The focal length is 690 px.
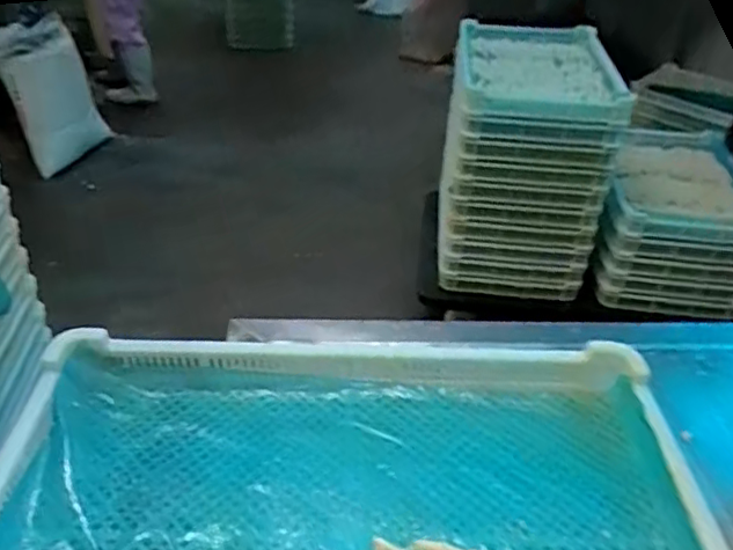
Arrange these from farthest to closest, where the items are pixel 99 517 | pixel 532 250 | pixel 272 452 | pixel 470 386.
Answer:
pixel 532 250 > pixel 470 386 > pixel 272 452 > pixel 99 517

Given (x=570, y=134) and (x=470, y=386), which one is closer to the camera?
(x=470, y=386)

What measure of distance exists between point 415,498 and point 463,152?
1.233 m

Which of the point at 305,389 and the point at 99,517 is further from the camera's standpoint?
the point at 305,389

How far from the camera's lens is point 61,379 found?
668 mm

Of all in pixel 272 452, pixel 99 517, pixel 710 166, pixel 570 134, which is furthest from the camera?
pixel 710 166

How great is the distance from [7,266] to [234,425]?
25.89 inches

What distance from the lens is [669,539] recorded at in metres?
0.590

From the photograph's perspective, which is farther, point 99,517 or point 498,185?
point 498,185

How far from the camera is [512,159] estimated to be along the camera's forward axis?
5.600 ft

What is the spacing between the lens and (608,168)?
5.612ft

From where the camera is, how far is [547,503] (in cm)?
61.5

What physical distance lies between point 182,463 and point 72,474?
0.312 ft

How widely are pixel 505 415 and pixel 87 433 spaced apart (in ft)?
1.337

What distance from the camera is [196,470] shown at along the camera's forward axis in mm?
626

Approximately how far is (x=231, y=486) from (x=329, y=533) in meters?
0.101

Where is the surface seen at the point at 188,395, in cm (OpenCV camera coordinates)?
(-18.0, 12.2, 69.7)

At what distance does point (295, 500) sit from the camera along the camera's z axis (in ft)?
1.972

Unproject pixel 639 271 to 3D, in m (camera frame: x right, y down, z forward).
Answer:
(0.748, -0.009, 1.889)

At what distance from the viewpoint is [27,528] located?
566 millimetres

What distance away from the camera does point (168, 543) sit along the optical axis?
0.561 m

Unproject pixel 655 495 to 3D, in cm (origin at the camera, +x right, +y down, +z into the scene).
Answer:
(26.3, 20.0, 62.7)

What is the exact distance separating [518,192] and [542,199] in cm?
6.8
